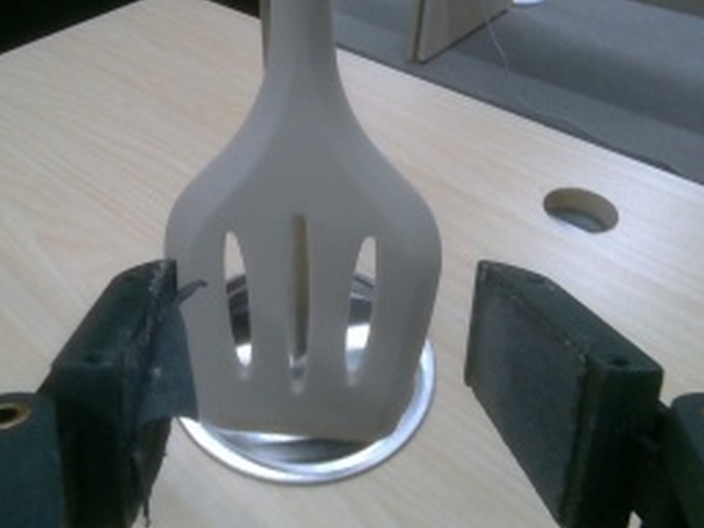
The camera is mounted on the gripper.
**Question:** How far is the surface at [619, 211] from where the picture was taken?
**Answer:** 45.1 cm

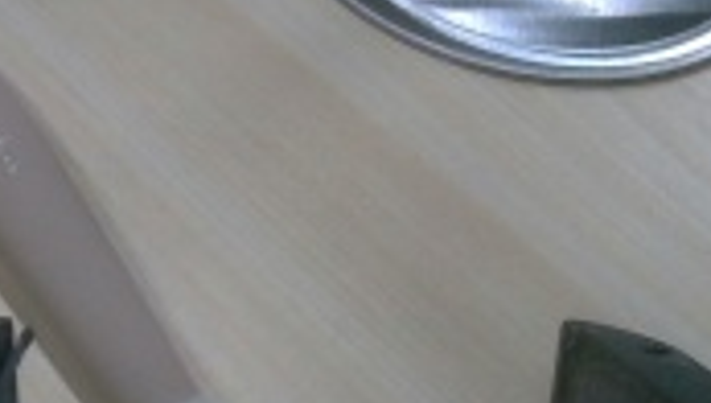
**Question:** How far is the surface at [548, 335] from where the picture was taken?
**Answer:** 19.8 cm

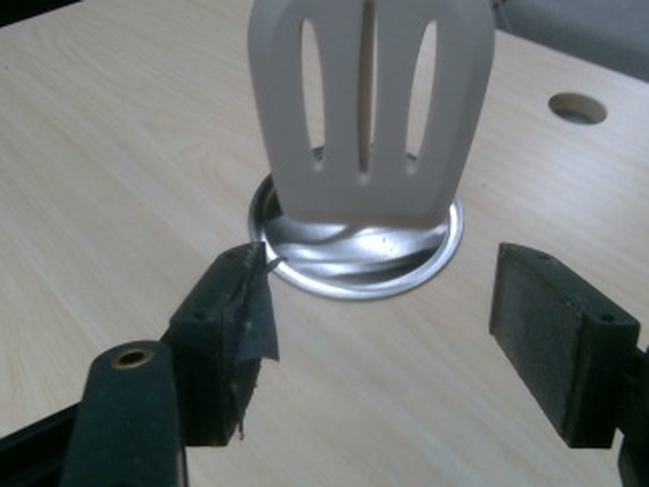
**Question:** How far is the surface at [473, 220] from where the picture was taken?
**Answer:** 30.2 cm

